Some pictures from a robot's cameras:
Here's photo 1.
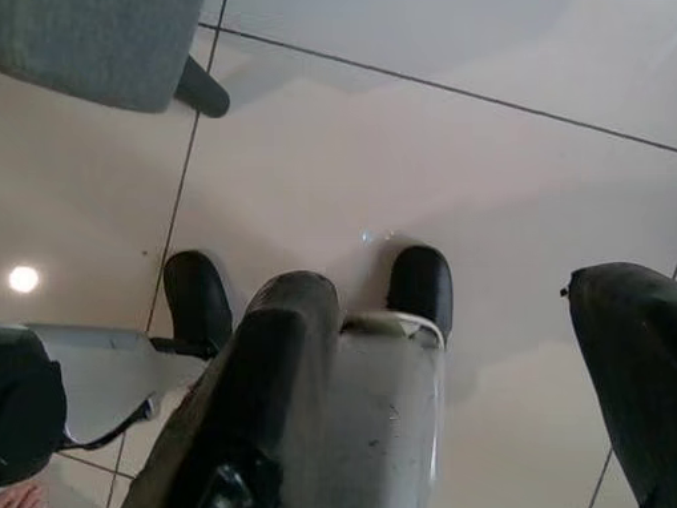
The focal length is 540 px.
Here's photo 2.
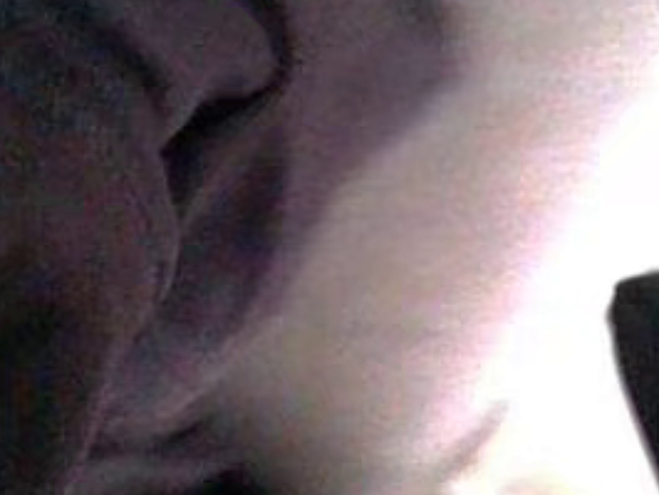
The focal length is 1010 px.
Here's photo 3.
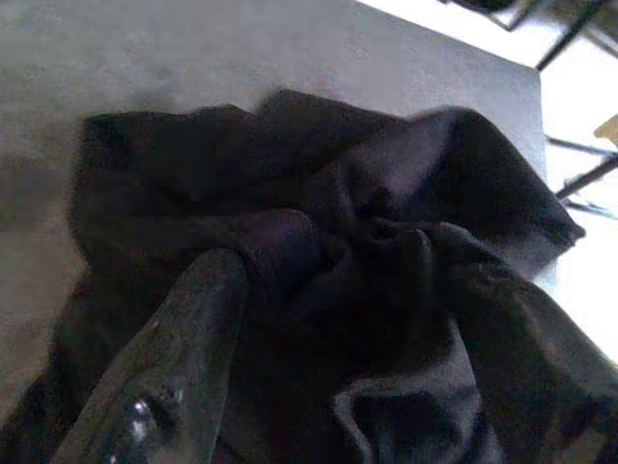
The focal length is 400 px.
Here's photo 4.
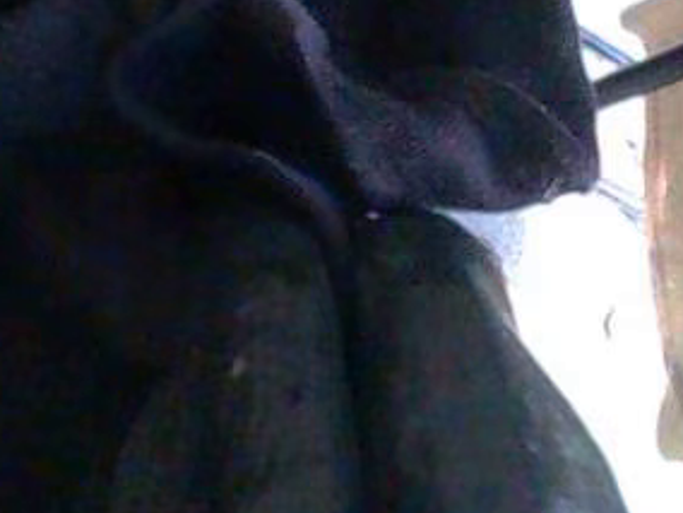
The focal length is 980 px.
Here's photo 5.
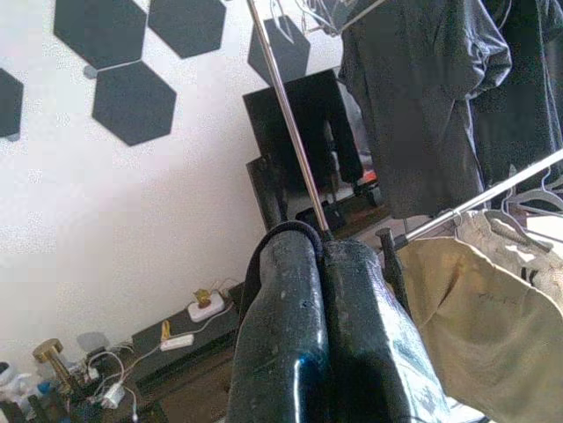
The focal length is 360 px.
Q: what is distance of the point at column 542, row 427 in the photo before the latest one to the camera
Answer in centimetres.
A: I'd estimate 6.5 centimetres.
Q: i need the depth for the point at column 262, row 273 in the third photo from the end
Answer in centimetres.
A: The camera is 9.5 centimetres from the point at column 262, row 273 in the third photo from the end.
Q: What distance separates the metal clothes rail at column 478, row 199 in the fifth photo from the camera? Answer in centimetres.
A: Maybe 77.1 centimetres.
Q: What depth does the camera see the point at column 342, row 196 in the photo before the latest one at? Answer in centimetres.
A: The point at column 342, row 196 in the photo before the latest one sits about 8.2 centimetres away.
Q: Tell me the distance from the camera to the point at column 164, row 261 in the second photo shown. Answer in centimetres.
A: Roughly 10.5 centimetres from the viewpoint.
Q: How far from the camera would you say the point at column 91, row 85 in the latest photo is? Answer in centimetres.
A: That's 108.5 centimetres.
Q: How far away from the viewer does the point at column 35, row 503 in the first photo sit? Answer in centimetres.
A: Close to 70.1 centimetres.
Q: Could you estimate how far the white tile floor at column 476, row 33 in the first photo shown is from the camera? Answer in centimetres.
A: Maybe 55.9 centimetres.
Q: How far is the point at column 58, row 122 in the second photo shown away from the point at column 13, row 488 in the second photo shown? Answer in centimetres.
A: I get 3.4 centimetres.
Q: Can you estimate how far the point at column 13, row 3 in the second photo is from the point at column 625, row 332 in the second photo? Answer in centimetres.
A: Estimated: 6.7 centimetres.
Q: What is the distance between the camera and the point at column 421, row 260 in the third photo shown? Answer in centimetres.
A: Roughly 9.7 centimetres.
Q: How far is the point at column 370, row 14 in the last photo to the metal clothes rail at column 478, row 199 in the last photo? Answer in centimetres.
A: Around 49.5 centimetres, point to point.
